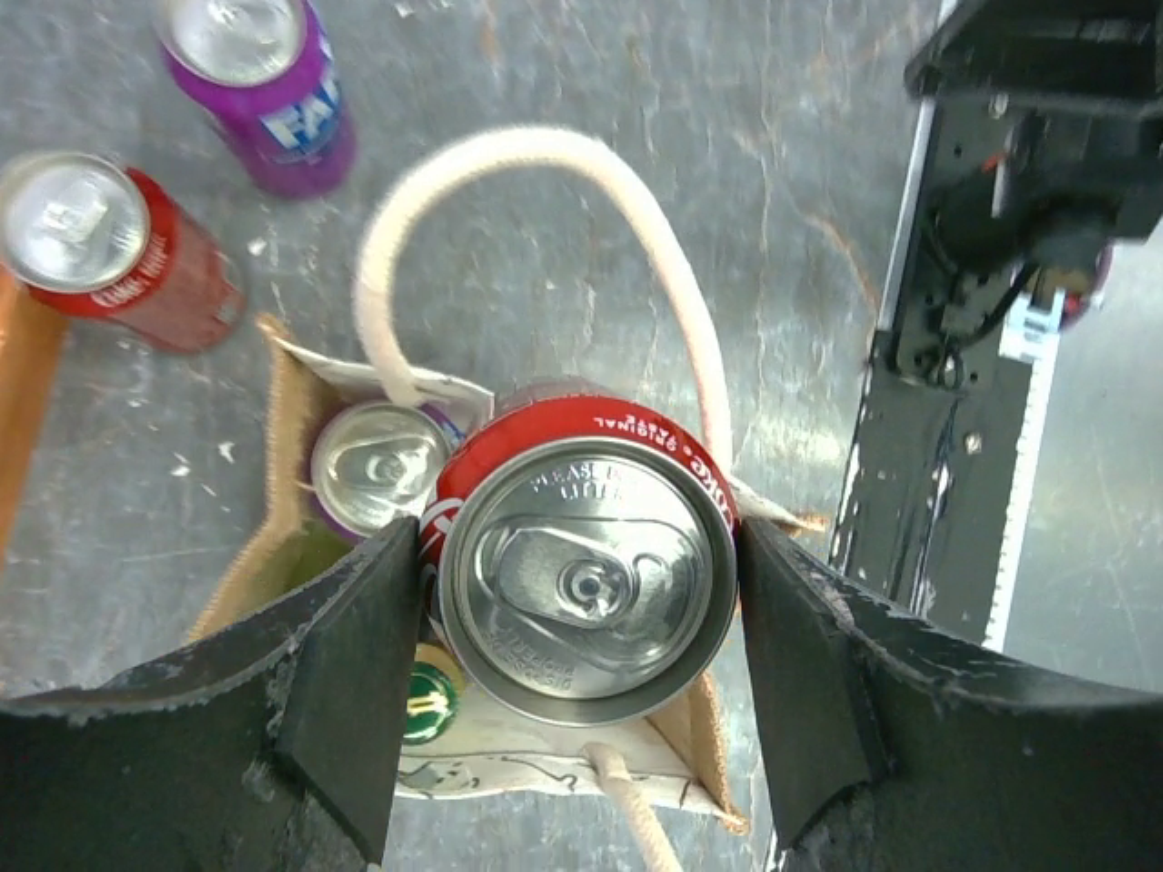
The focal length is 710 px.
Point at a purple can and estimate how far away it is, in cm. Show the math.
Position in the image: (251, 62)
Opposite edges: (205, 108), (334, 70)
Size in the image = √((334 - 205)² + (108 - 70)²) = 134 px
Physical size ≈ 5.5 cm
Distance = focal length · physical size / size in the image = 710 · 5.5 / 134 = 29.1 cm
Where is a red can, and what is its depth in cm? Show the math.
Position in the image: (95, 237)
Opposite edges: (95, 317), (146, 175)
Size in the image = √((146 - 95)² + (317 - 175)²) = 151 px
Physical size ≈ 6.0 cm
Distance = focal length · physical size / size in the image = 710 · 6.0 / 151 = 28.2 cm
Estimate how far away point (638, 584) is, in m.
0.127
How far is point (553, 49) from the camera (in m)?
0.417
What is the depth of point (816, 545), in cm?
43.1
